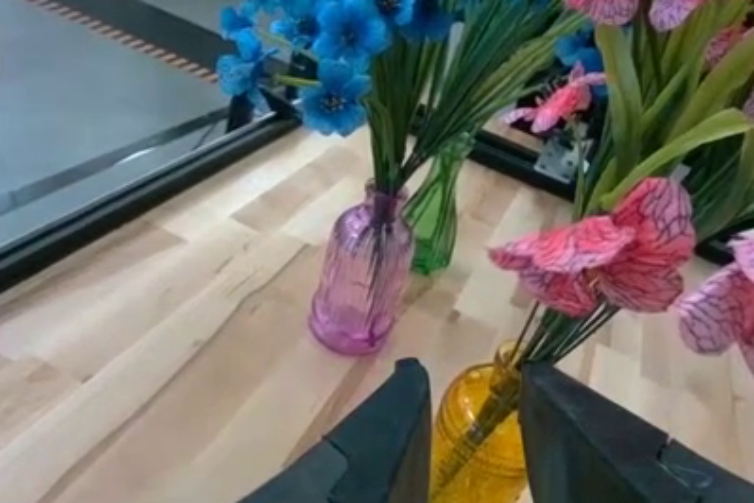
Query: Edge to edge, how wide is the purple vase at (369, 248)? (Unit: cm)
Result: 6.0cm.
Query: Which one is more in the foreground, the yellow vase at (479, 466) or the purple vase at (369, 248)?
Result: The yellow vase.
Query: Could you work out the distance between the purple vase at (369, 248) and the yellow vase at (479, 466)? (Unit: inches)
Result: 6.6in.
